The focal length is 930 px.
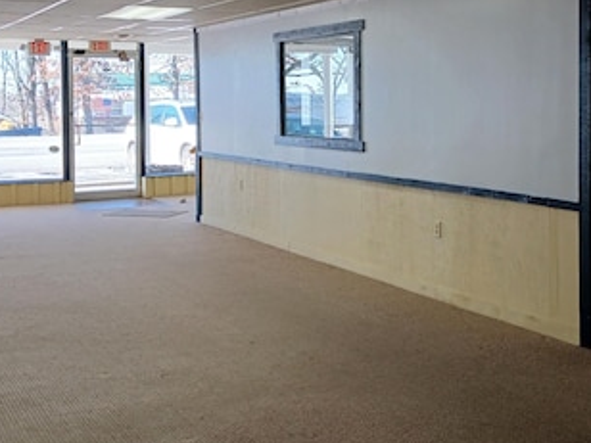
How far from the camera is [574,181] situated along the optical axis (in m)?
5.48

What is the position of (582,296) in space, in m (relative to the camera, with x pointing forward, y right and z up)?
(5.50, 1.69, -0.44)

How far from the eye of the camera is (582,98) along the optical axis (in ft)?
17.4

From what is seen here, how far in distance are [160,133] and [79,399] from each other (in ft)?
32.8

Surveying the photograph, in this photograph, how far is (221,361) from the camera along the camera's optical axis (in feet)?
17.3

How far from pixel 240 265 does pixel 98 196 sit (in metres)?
5.96

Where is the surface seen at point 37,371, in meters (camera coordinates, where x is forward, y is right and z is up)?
(5.12, -1.39, -0.80)

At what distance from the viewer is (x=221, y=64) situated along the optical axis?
10362 millimetres

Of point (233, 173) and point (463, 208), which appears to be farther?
point (233, 173)

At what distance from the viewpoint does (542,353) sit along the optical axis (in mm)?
5380

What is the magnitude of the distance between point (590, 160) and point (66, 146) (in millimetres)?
9572

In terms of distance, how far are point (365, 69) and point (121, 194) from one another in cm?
710

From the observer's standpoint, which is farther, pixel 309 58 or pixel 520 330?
pixel 309 58

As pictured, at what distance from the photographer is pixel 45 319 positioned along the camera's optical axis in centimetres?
630

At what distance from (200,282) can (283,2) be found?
257 cm

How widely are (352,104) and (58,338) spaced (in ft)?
10.7

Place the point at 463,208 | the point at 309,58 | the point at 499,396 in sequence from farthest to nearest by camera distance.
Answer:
1. the point at 309,58
2. the point at 463,208
3. the point at 499,396

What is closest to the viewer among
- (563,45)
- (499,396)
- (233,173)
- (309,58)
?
(499,396)

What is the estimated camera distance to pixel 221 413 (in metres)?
4.43

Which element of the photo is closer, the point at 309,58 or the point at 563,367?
the point at 563,367

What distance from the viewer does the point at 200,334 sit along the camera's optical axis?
586 centimetres

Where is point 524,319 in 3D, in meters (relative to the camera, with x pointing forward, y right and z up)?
(5.97, 1.46, -0.62)

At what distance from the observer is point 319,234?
335 inches
